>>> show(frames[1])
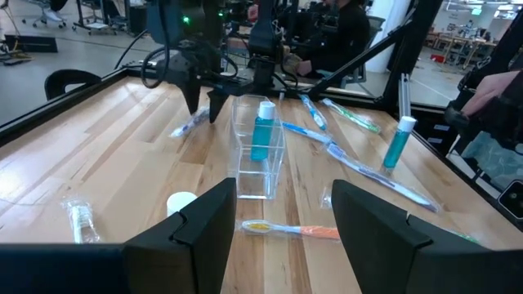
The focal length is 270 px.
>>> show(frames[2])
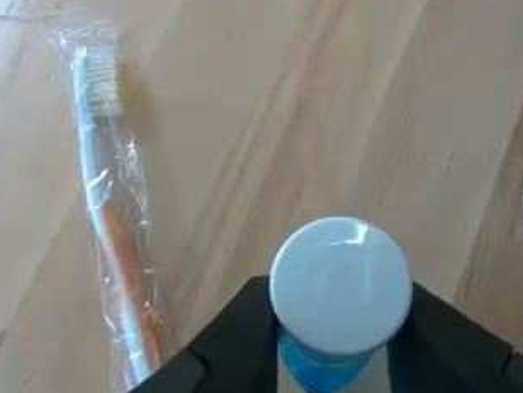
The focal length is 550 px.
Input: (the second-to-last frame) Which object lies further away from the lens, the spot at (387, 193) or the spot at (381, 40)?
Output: the spot at (381, 40)
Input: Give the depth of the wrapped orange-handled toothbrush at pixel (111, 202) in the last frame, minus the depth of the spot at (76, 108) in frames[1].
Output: -11.9 in
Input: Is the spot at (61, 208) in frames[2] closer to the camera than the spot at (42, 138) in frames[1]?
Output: yes
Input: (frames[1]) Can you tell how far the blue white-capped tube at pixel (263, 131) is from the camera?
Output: about 15.5 in
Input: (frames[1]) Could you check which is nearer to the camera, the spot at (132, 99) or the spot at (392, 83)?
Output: the spot at (132, 99)
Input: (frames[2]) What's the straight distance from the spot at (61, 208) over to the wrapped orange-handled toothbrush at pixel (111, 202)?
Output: about 0.8 in
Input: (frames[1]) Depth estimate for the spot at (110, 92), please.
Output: about 23.3 in
